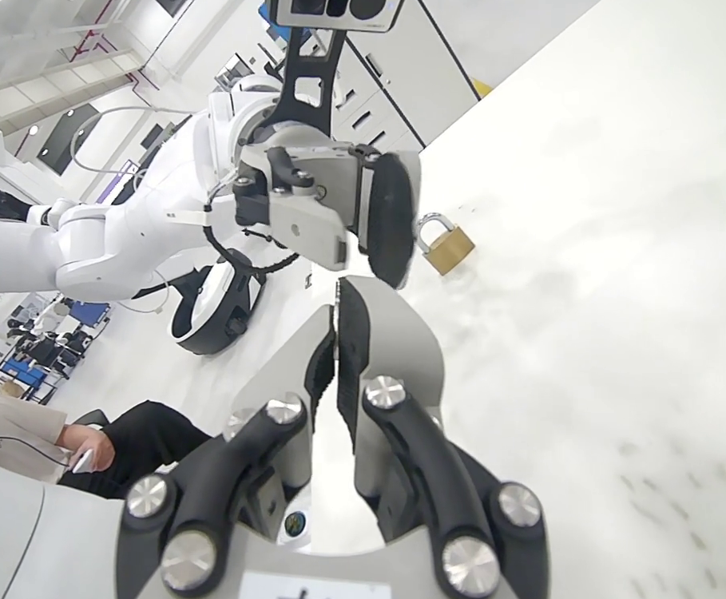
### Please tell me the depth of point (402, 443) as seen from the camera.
About 7.7 cm.

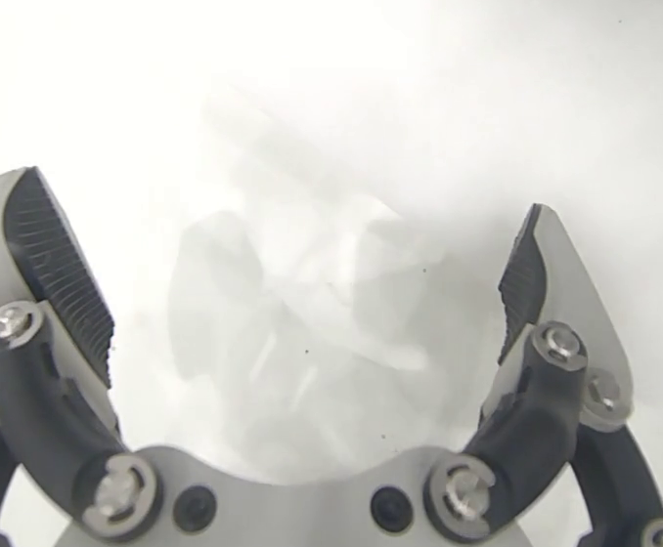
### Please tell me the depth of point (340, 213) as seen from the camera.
About 15.2 cm.

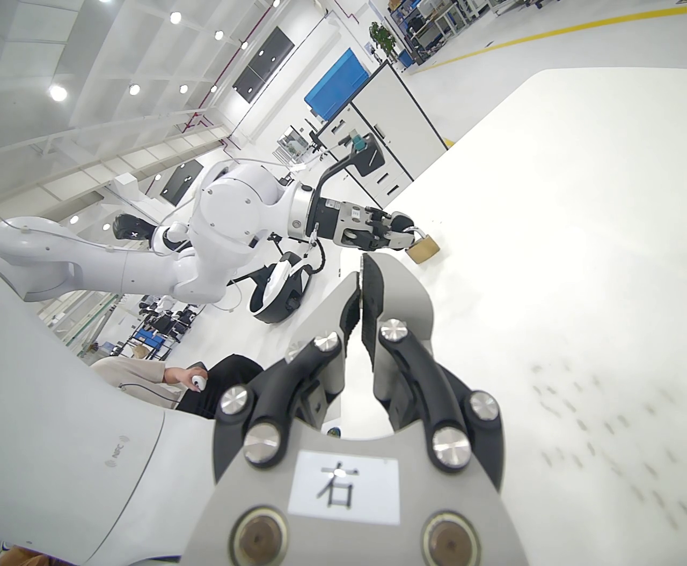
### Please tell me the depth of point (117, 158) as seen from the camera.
About 416.7 cm.

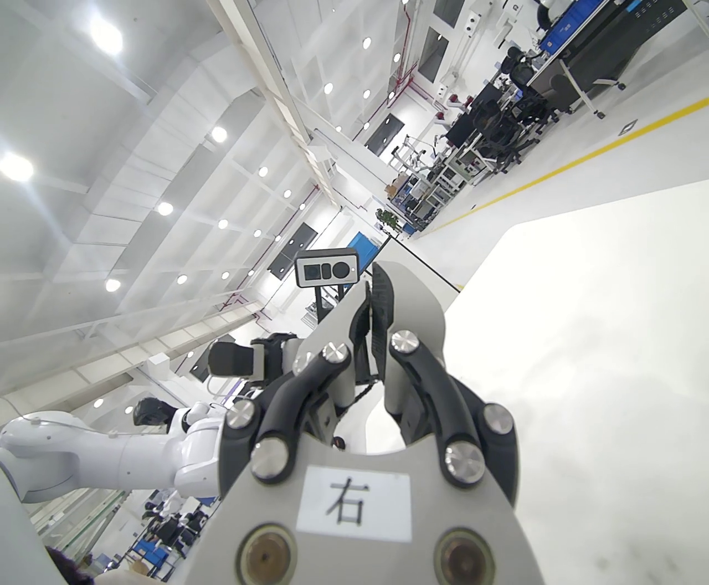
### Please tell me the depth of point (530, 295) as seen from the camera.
About 40.0 cm.

